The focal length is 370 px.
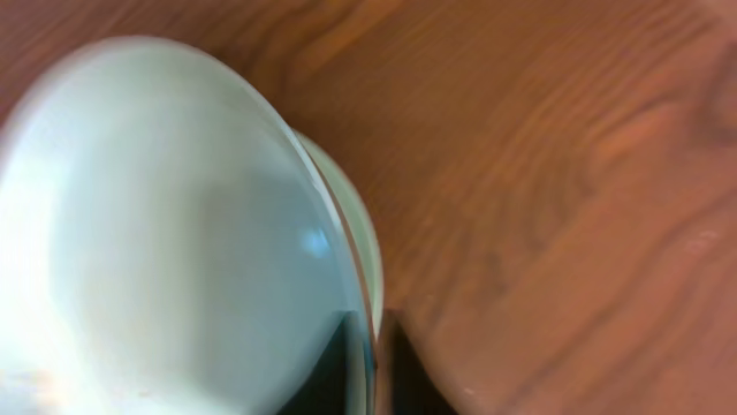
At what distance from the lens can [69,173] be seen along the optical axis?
6.21 inches

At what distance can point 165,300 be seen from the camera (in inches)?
6.09

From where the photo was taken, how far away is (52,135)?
0.155 meters

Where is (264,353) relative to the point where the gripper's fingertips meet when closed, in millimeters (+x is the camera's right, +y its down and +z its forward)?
(-39, 22, 49)

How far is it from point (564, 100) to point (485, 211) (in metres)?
0.103

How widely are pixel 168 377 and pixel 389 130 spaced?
17.6 cm

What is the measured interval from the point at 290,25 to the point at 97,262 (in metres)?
0.186

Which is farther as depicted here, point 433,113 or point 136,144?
point 433,113

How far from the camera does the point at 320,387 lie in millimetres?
60

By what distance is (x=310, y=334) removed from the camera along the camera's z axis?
0.135 m

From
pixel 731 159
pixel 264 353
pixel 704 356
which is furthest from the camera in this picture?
pixel 731 159

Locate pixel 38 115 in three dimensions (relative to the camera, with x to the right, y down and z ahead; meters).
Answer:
(-0.137, -0.038, 0.155)

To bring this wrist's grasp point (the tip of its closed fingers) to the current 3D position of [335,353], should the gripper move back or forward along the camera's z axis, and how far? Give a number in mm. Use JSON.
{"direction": "back", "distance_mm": 24}

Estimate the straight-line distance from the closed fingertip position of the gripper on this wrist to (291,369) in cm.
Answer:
5.5

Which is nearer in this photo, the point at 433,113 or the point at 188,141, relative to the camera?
the point at 188,141

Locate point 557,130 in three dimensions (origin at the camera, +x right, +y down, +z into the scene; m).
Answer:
(0.129, -0.050, 0.249)

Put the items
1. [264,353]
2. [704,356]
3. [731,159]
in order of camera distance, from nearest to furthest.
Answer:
[264,353] < [704,356] < [731,159]

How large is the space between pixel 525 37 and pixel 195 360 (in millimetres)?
286

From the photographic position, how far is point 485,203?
0.758ft

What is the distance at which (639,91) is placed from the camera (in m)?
0.263

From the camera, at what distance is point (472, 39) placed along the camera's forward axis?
0.263m

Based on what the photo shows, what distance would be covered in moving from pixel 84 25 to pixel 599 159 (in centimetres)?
34.9

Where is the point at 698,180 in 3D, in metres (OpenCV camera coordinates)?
(0.224, -0.017, 0.249)

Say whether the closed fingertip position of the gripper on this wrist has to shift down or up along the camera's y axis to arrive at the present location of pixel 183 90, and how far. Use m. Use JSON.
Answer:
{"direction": "up", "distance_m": 0.079}

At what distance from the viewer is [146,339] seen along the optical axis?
15.7 cm

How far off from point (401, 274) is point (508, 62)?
16.7 cm

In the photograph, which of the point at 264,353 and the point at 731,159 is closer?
the point at 264,353
